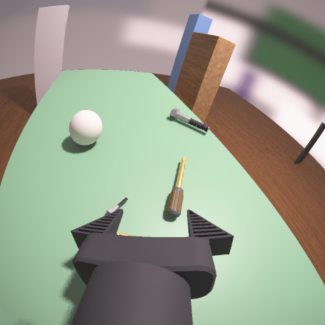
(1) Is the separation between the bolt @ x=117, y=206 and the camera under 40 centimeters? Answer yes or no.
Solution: yes
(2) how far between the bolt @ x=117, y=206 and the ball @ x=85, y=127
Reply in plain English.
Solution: About 14.6 centimeters apart.
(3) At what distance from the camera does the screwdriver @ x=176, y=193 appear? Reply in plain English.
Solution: Somewhere near 24.2 centimeters.
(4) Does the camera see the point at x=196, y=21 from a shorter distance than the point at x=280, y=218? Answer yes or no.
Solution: no
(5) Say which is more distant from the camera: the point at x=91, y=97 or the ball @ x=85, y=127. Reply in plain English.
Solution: I'd go with the point at x=91, y=97.
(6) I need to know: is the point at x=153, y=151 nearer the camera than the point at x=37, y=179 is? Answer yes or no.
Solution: no
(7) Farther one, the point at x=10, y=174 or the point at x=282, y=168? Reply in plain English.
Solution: Looks like the point at x=282, y=168.
